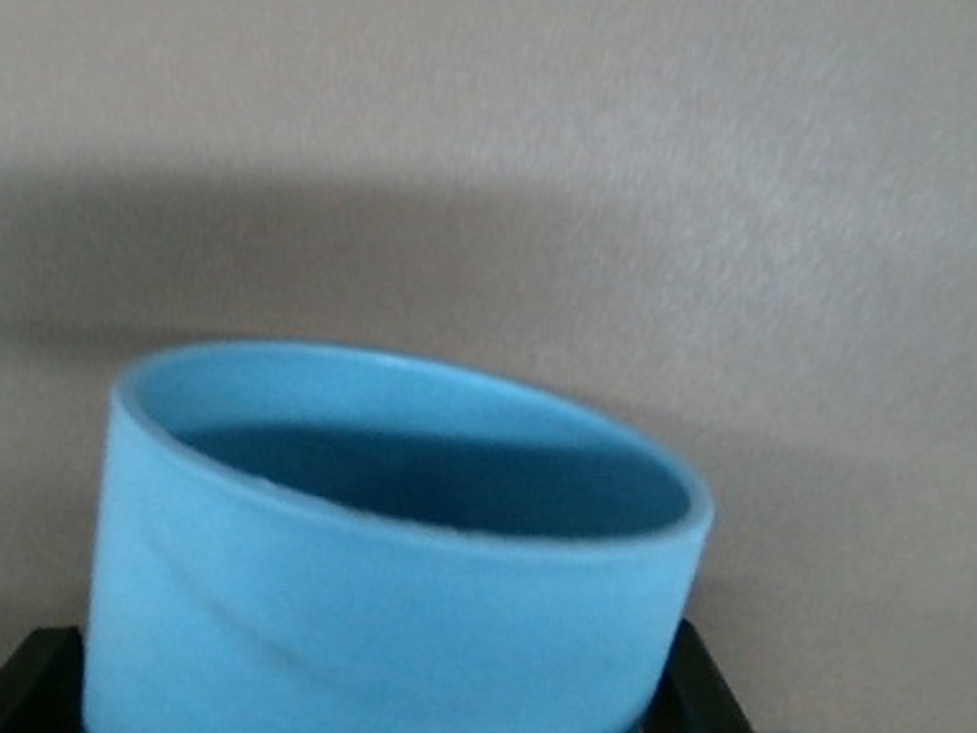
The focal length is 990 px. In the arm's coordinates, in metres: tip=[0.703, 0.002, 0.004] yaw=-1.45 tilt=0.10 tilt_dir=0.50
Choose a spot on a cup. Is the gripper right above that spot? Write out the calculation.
Cup: pixel (388, 629)
Spot straight below the gripper: (366, 645)
Error right in the picture ≈ 0.009 m
Error up in the picture ≈ 0.027 m
Picture right, in the arm's axes = (cos(yaw), sin(yaw)) = (cos(-1.45), sin(-1.45)) = (0.121, -0.993)
Picture up, in the arm's axes = (-sin(yaw), cos(yaw)) = (0.993, 0.121)
Move = error right * picture right + error up * picture up = 0.009 * (0.121, -0.993) + 0.027 * (0.993, 0.121) = (0.028, -0.006) m
New position = tip + move = (0.703, 0.002) + (0.028, -0.006) = (0.731, -0.004) m
Length of the move = sqrt(0.028^2 + (-0.006)^2) = 0.029 m
Lined up (within 0.02 m)? 0.029 >= 0.02, so no
